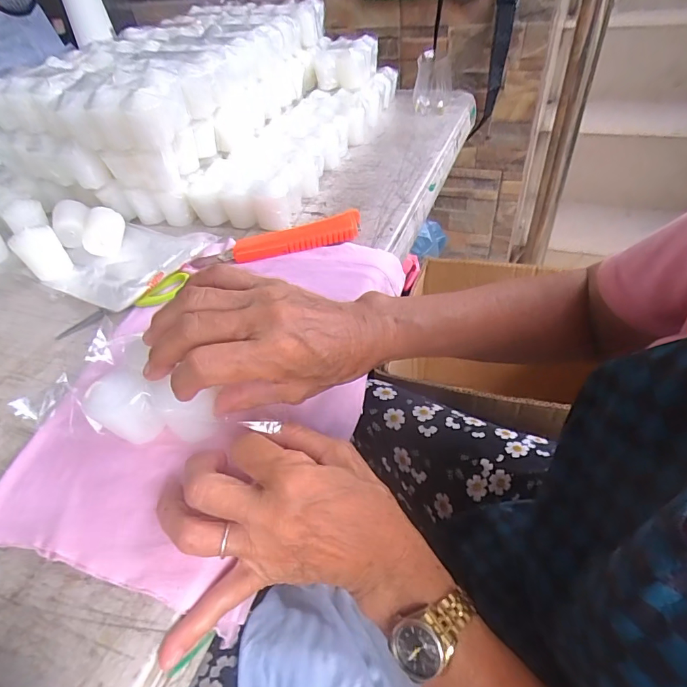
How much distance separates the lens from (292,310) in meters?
0.253

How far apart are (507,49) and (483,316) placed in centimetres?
67.5

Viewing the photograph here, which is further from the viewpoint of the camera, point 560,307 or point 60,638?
point 560,307

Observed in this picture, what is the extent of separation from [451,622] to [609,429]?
0.126 m

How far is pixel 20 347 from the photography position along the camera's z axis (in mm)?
375

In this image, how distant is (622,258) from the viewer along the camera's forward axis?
0.295 m

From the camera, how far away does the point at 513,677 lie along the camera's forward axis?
20.8cm

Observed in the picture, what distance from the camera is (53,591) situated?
0.231 m

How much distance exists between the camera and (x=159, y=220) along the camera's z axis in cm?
51.3

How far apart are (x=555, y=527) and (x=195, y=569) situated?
0.654ft

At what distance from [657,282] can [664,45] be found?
5.166ft

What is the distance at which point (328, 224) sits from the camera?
1.415 ft

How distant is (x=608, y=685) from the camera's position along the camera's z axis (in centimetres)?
16.7

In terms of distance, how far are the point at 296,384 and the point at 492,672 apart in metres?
0.175

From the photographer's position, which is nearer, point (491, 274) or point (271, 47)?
point (271, 47)

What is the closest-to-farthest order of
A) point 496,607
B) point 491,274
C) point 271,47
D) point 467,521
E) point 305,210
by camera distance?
point 496,607 < point 467,521 < point 305,210 < point 271,47 < point 491,274

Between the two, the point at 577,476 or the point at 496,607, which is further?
the point at 496,607

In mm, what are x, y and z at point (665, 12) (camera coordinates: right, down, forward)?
(971, -997, 1316)

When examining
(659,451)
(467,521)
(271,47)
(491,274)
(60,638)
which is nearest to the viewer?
(659,451)

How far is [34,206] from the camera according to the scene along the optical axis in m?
0.482

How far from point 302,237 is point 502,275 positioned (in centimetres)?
41.0

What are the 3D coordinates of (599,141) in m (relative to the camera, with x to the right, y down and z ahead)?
(0.693, -0.547, 1.184)

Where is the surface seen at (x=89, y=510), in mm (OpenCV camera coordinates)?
(-150, 99, 258)
